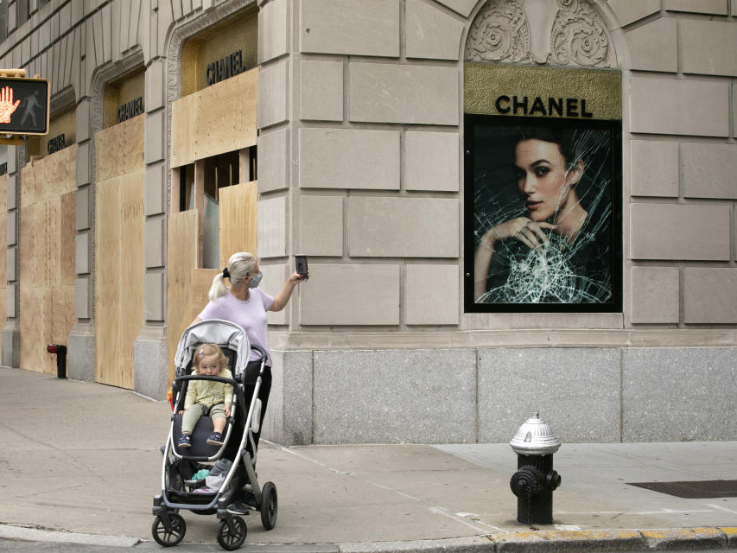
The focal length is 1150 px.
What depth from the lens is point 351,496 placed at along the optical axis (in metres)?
8.63

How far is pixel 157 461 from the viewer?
10.1m

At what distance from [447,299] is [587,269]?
5.37ft

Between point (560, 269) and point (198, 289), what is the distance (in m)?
4.35

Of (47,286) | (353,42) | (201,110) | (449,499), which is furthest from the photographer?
(47,286)

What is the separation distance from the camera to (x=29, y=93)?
33.8 feet

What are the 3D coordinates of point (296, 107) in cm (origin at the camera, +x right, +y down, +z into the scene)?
(-71, -168, 1140)

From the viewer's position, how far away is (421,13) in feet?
38.4

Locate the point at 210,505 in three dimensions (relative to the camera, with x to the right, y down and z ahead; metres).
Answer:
(-0.95, 1.37, 6.89)

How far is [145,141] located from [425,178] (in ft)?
18.4

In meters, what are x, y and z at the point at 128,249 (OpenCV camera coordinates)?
(-3.52, -0.40, 16.82)

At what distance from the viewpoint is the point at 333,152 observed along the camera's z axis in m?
11.4

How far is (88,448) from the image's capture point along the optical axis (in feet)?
35.4

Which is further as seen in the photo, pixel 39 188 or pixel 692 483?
pixel 39 188

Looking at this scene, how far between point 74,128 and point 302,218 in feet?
33.0

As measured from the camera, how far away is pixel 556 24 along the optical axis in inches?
482

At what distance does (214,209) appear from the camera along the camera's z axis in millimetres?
14200

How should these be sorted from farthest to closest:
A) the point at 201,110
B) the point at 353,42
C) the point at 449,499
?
1. the point at 201,110
2. the point at 353,42
3. the point at 449,499

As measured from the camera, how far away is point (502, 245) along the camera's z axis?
11968mm

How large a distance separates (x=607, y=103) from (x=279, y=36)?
3.58 meters

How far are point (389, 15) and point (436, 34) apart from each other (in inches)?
21.0

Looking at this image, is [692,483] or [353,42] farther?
[353,42]

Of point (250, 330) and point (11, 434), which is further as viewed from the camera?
point (11, 434)
